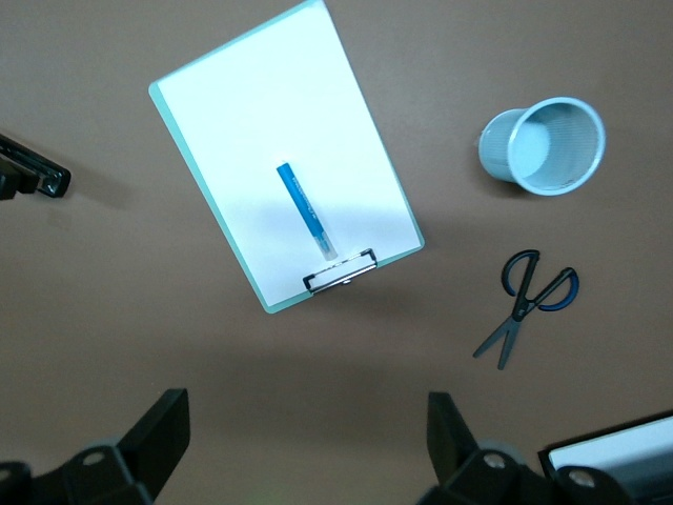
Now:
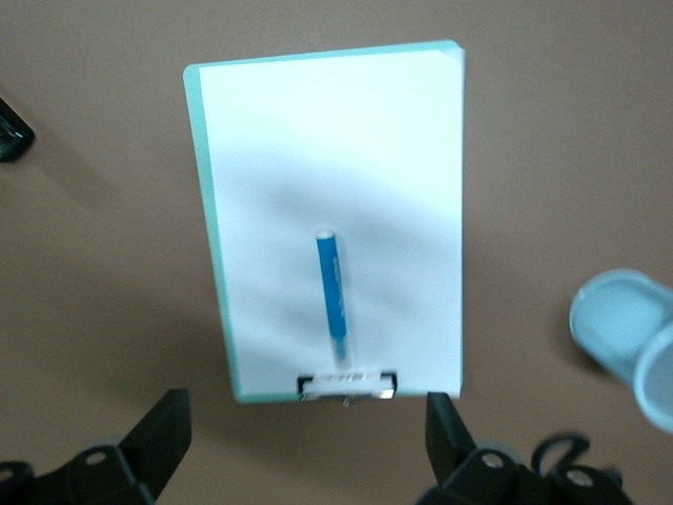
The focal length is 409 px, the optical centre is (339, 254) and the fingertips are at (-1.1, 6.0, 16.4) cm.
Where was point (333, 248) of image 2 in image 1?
[290, 171]
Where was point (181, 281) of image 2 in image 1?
[198, 236]
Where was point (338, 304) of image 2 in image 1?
[308, 210]
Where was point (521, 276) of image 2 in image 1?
[432, 142]
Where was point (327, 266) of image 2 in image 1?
[290, 185]
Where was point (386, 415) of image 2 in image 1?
[378, 285]
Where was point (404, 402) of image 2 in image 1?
[387, 269]
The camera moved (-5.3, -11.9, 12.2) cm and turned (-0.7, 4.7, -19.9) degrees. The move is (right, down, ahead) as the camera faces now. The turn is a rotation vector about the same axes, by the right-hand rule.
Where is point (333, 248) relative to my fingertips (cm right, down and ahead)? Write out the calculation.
Match in image 1: (290, 171)
Lens distortion: small
Corrected for the turn = (290, 171) rotated by (0.7, -4.7, 19.9) degrees = (289, 147)
Shift in y = 147 - 248 = -101 px
Pixels from centre = 147 - 254 = -107 px
Depth = (focal length × move down - pixels from centre × move ahead) / shift = (409 × (-11.9) - (-107) × 12.2) / (-101) = (-4867.1 - (-1305.4)) / (-101) = -3561.7 / (-101) = 35.3 cm
Right of the camera = (x - centre x) × depth / focal length = (333 - 339) × 35.3 / 409 = -0.5 cm
Down from the camera = (y - centre y) × depth / focal length = (248 - 254) × 35.3 / 409 = -0.5 cm
From the fingertips = (right, down, depth) - fingertips = (-0.5, -0.5, 35.3) - (-1.1, 6.0, 16.4) = (0.6, -6.5, 18.9) cm
Between the fingers? no
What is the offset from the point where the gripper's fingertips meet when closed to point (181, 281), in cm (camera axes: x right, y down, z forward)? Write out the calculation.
Match in image 1: (198, 236)
Lens distortion: small
Corrected for the turn = (198, 236) rotated by (0.7, -4.7, 19.9) degrees = (176, 176)
Shift in y = 176 - 281 = -105 px
Pixels from centre = 176 - 254 = -78 px
Depth = (focal length × move down - pixels from centre × move ahead) / shift = (409 × (-11.9) - (-78) × 12.2) / (-105) = (-4867.1 - (-951.6)) / (-105) = -3915.5 / (-105) = 37.3 cm
Right of the camera = (x - centre x) × depth / focal length = (181 - 339) × 37.3 / 409 = -14.4 cm
Down from the camera = (y - centre y) × depth / focal length = (281 - 254) × 37.3 / 409 = 2.5 cm
From the fingertips = (right, down, depth) - fingertips = (-14.4, 2.5, 37.3) - (-1.1, 6.0, 16.4) = (-13.3, -3.5, 20.9) cm
Between the fingers? no
